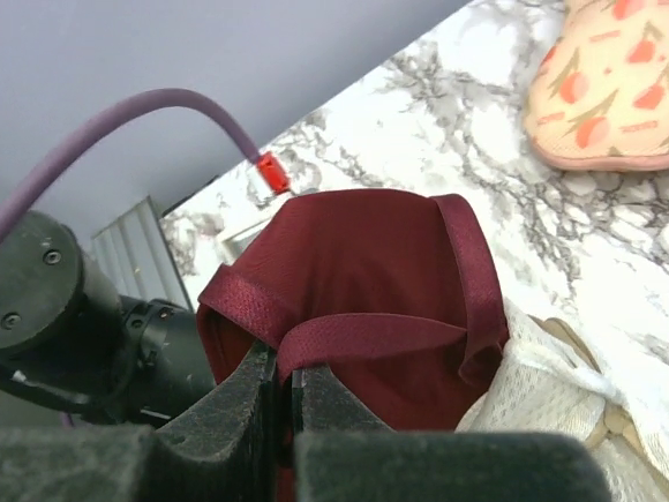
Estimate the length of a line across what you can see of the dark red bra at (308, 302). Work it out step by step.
Real size ~ 9.2 cm
Edge pixels: (201, 294), (506, 318)
Size in the image = sqrt((506 - 201)**2 + (318 - 294)**2) = 306 px
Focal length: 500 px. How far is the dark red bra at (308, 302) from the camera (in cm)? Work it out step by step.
Depth = focal length * real size / size in the image = 500 * 9.2 / 306 = 15.0 cm
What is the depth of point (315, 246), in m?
0.146
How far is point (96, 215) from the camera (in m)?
0.636
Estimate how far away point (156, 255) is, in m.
0.586
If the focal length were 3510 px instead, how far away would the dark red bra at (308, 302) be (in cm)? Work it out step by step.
Depth = focal length * real size / size in the image = 3510 * 9.2 / 306 = 105.5 cm
